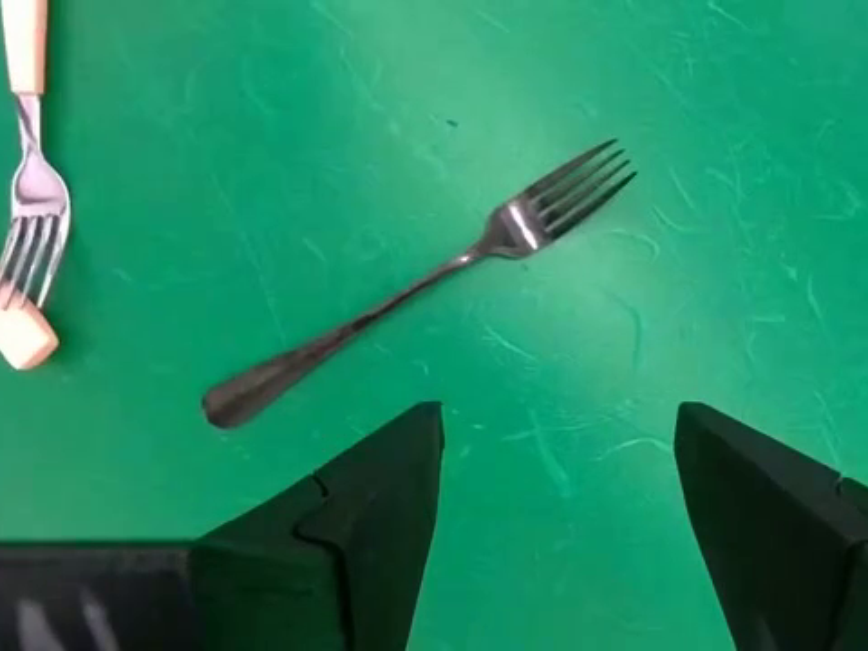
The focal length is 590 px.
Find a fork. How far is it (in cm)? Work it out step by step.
Pixel: (557, 201)
Endpoints: (213, 424), (626, 159)
Span in pixels = sqrt((626 - 213)**2 + (424 - 159)**2) = 491 px
Physical span ~ 22.1 cm
Distance from the camera = focal length * physical span / span in pixels = 590 * 22.1 / 491 = 26.6 cm
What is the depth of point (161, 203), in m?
0.26
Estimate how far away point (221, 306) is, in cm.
25.9
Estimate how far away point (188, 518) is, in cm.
25.3
